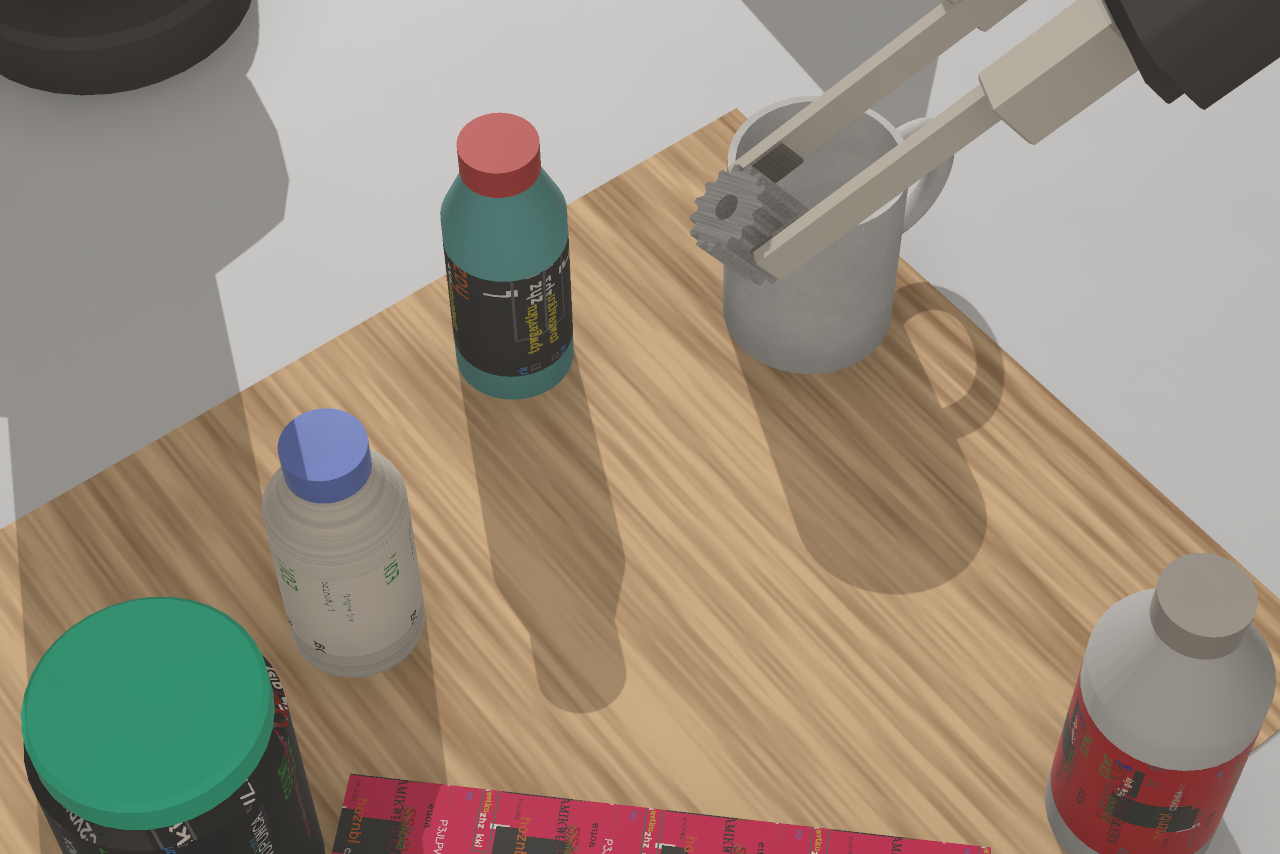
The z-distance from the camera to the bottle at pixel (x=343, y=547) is 77 cm.
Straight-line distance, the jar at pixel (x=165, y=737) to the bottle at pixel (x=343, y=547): 11 cm.
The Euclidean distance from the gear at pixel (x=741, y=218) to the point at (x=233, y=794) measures 23 cm.
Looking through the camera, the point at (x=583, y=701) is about 83 cm away.
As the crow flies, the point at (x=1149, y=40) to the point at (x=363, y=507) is 32 cm.
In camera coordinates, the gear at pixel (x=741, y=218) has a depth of 66 cm.
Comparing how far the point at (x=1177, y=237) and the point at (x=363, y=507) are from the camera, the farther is the point at (x=1177, y=237).
